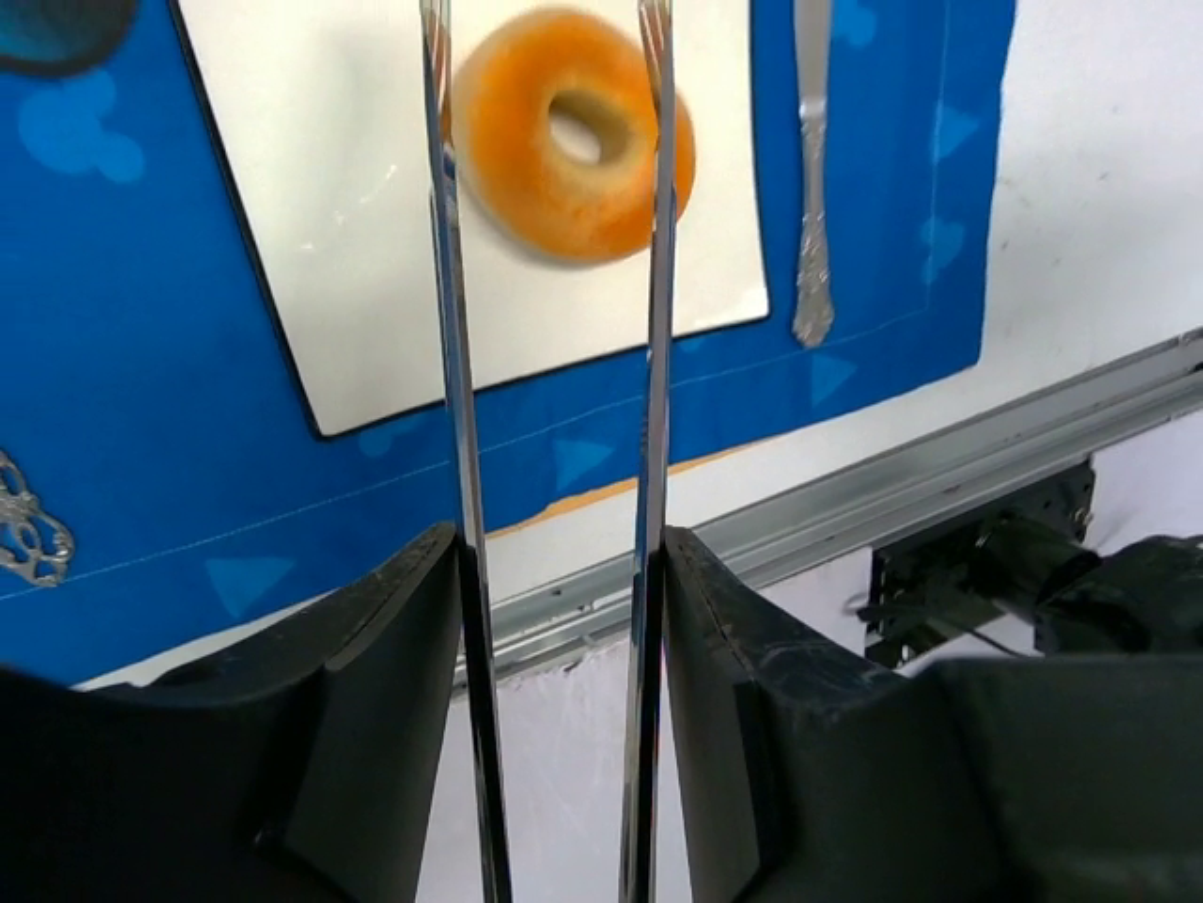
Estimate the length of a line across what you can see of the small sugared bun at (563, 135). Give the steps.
Physical size ≈ 7.5 cm
Edges: (453, 135), (655, 135)
Size in the image = 655 - 453 = 202 px
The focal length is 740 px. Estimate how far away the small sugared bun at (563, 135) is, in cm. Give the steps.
Depth = focal length × physical size / size in the image = 740 × 7.5 / 202 = 27.5 cm
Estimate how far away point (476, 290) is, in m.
0.30
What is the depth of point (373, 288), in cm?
28.4
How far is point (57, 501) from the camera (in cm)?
27.4
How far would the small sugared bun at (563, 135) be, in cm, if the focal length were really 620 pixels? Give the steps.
Depth = focal length × physical size / size in the image = 620 × 7.5 / 202 = 23.0 cm
